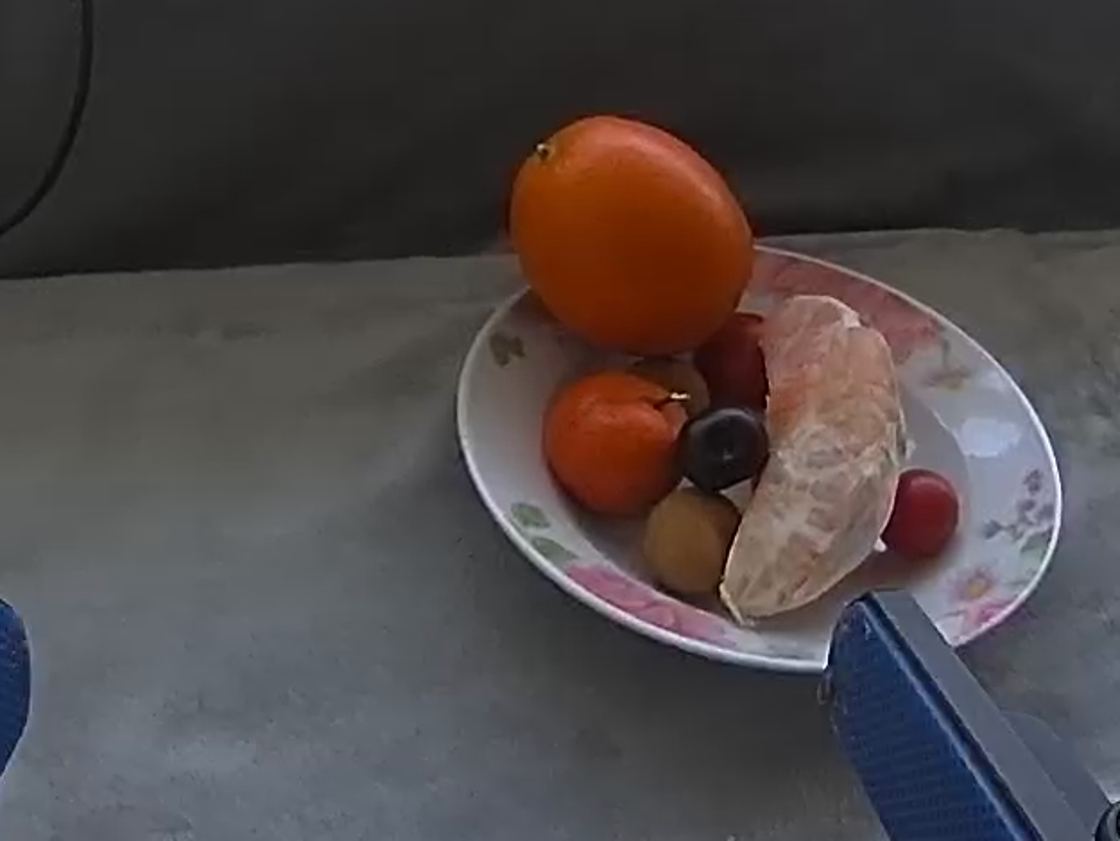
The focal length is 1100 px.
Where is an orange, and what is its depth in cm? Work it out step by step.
Position in the image: (624, 226)
Endpoints: (538, 146), (719, 327)
Size in pixels = √((719 - 538)² + (327 - 146)²) = 256 px
Actual size ≈ 7.3 cm
Depth = focal length · actual size / size in pixels = 1100 · 7.3 / 256 = 31.4 cm
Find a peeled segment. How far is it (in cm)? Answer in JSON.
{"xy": [823, 501], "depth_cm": 24.9}
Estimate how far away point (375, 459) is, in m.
0.32
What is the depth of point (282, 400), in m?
0.34
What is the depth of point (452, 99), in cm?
39.7
